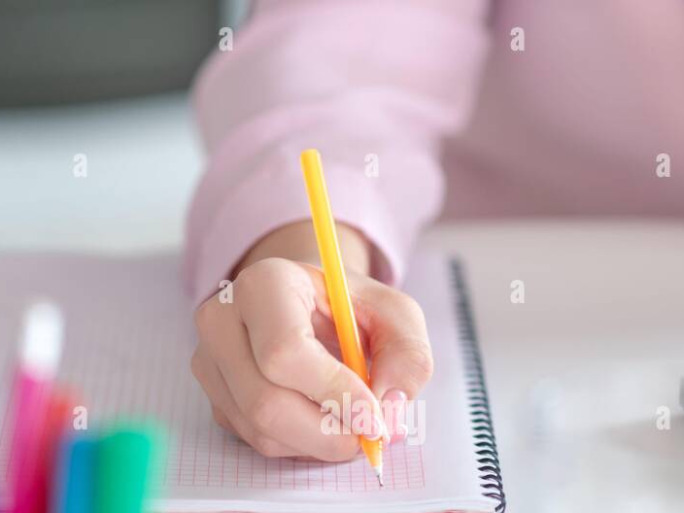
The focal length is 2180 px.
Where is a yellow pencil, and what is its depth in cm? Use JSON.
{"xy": [338, 290], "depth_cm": 71.1}
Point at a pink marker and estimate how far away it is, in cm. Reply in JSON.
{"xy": [26, 461], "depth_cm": 46.2}
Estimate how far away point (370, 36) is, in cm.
96.9
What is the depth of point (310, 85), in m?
0.94
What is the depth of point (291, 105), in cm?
92.6
